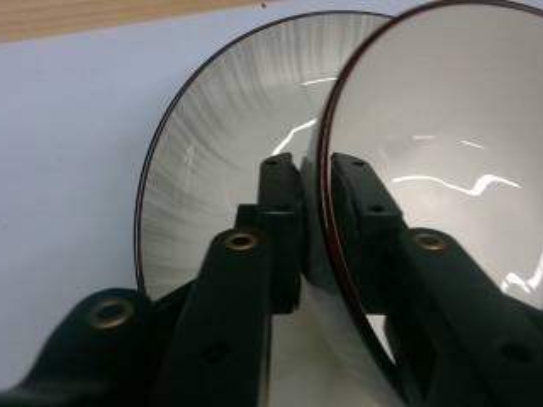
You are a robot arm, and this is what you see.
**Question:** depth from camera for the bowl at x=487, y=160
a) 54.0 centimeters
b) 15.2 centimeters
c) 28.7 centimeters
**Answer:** b) 15.2 centimeters

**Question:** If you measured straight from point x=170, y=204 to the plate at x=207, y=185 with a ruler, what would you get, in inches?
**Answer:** 0.7 inches

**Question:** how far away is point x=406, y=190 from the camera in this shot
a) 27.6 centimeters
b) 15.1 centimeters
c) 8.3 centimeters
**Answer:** b) 15.1 centimeters

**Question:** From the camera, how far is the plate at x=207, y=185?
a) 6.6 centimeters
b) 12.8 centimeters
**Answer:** b) 12.8 centimeters

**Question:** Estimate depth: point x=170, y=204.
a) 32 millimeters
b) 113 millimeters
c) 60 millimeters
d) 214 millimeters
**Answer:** b) 113 millimeters

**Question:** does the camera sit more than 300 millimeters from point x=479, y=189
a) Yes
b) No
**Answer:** b) No

